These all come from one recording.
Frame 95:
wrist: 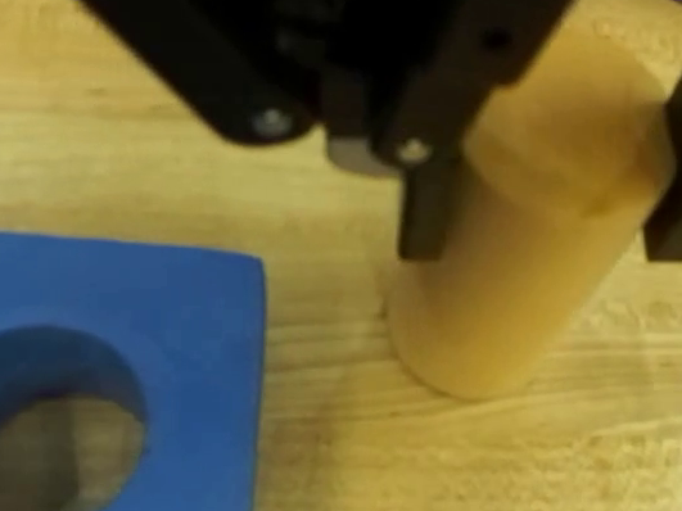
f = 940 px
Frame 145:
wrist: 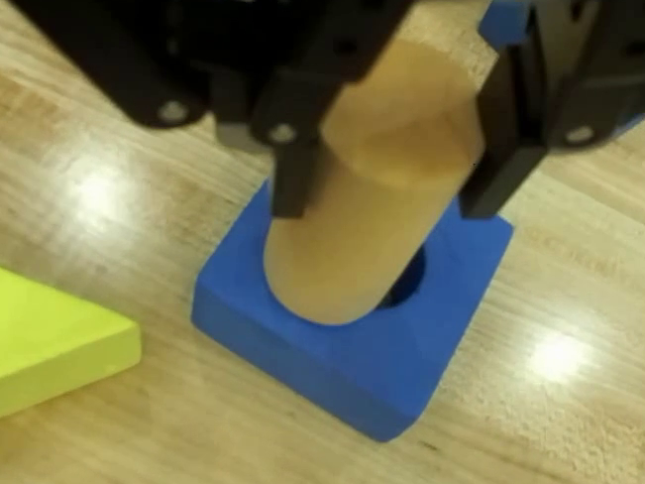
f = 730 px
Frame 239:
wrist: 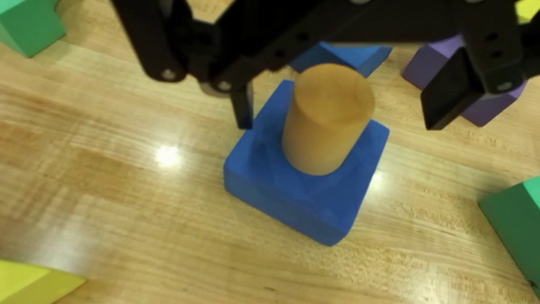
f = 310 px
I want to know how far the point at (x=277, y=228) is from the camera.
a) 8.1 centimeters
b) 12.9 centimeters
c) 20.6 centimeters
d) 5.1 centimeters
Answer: c
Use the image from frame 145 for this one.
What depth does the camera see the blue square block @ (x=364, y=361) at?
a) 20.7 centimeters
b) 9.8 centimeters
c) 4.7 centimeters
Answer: a
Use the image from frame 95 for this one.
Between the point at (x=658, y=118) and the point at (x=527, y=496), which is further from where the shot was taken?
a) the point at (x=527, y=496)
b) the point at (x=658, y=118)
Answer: a
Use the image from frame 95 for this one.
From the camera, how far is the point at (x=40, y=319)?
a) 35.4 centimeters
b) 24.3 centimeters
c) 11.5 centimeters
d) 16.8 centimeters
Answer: d
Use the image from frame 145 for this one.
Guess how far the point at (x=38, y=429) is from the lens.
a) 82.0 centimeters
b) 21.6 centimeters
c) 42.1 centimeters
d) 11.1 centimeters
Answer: b
